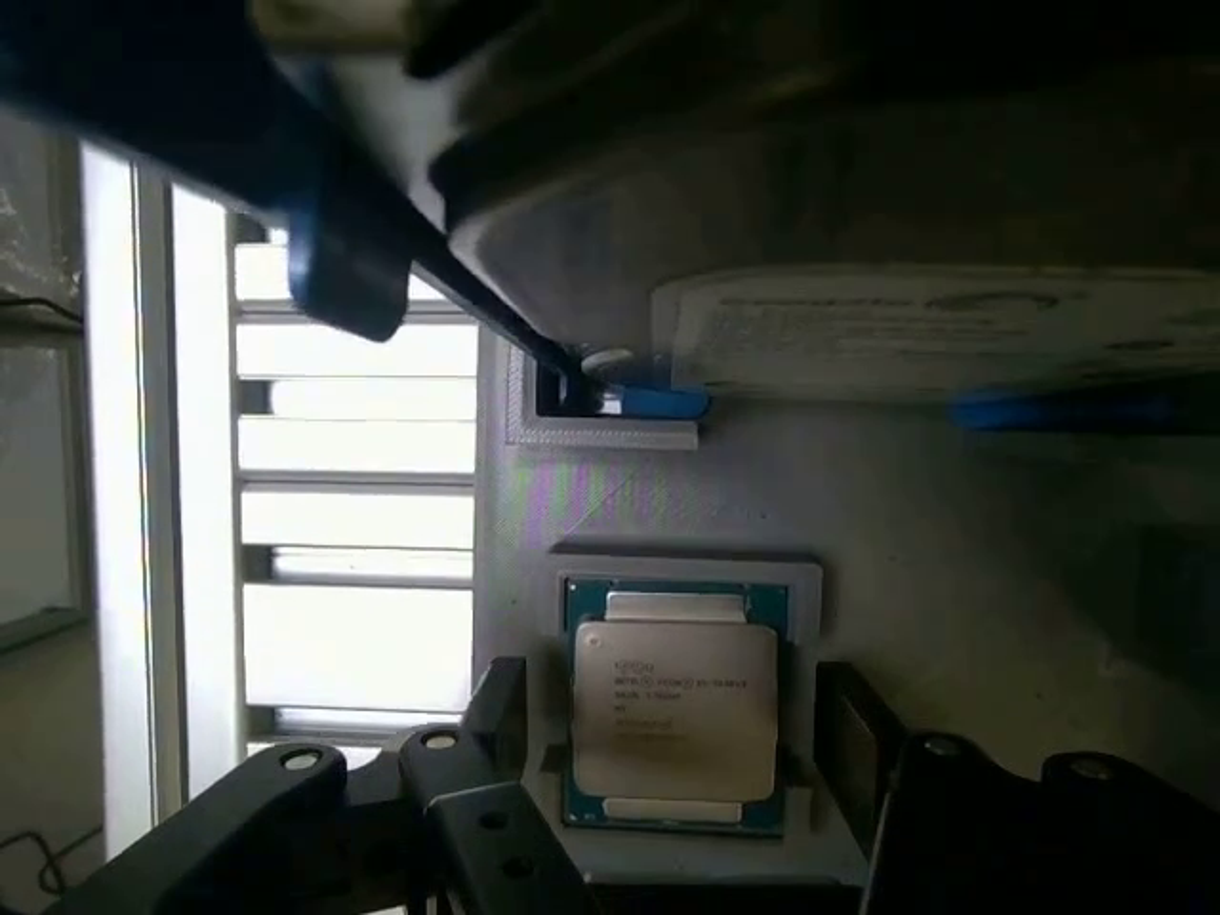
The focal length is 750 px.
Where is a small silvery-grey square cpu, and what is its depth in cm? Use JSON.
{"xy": [675, 713], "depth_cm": 15.4}
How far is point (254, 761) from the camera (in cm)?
9.5
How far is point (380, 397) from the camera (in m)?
0.18
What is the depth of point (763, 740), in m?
0.15
